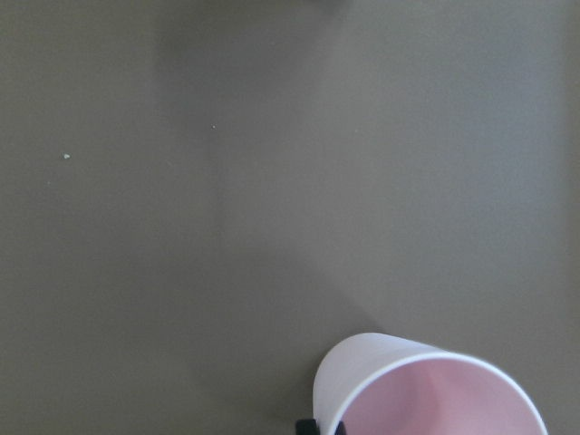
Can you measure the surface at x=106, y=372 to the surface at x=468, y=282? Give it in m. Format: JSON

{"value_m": 0.189}

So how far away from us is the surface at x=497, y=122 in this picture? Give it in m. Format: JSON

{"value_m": 0.233}

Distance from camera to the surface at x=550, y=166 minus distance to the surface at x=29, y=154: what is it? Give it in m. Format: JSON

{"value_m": 0.034}

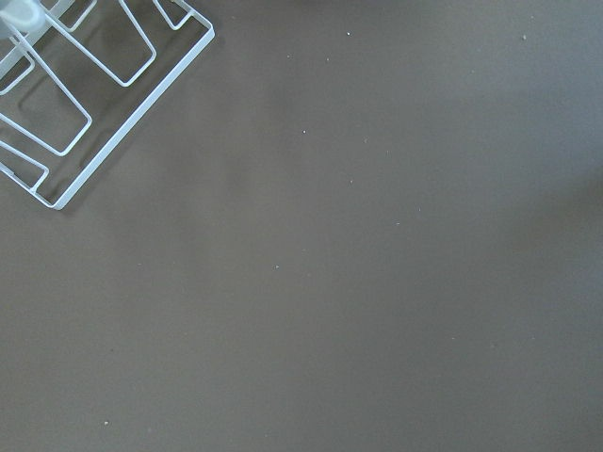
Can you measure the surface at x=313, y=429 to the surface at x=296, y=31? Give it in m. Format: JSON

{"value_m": 0.378}

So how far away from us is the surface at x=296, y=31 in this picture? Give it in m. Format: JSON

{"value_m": 0.432}

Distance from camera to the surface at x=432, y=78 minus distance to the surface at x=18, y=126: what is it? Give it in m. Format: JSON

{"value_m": 0.093}

